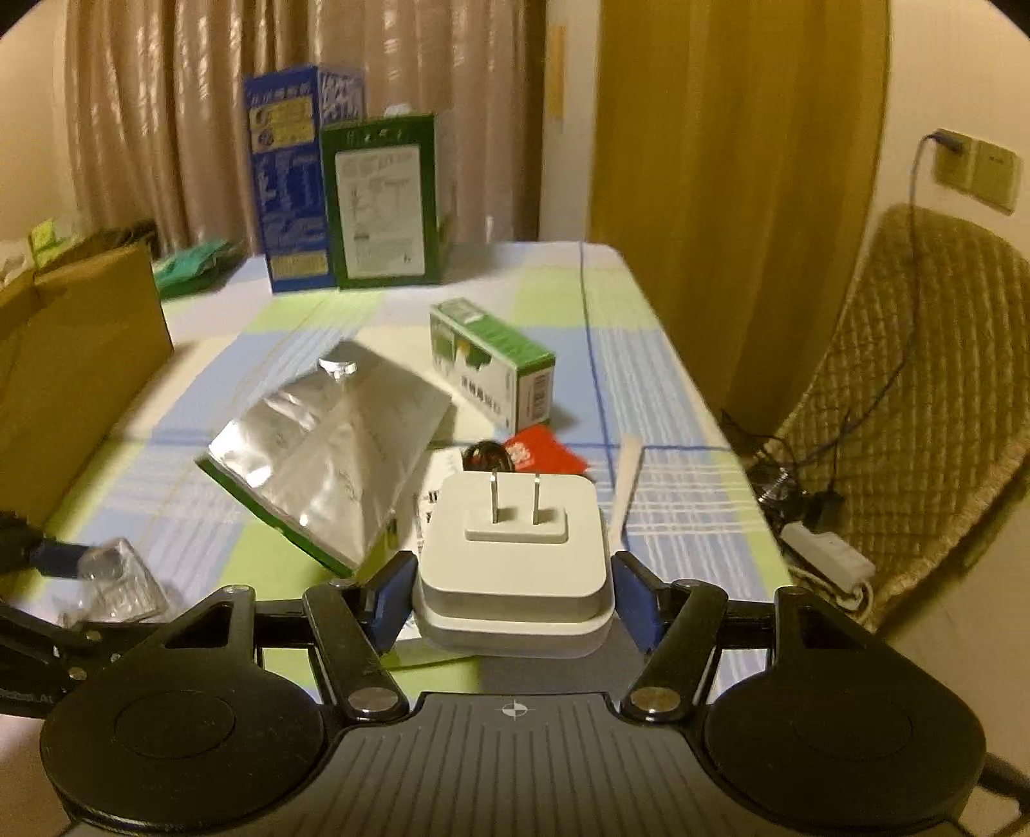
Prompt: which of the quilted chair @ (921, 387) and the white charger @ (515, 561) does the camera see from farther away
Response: the quilted chair

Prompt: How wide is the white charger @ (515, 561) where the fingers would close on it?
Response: 5.0 centimeters

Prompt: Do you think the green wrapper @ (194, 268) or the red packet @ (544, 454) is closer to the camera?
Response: the red packet

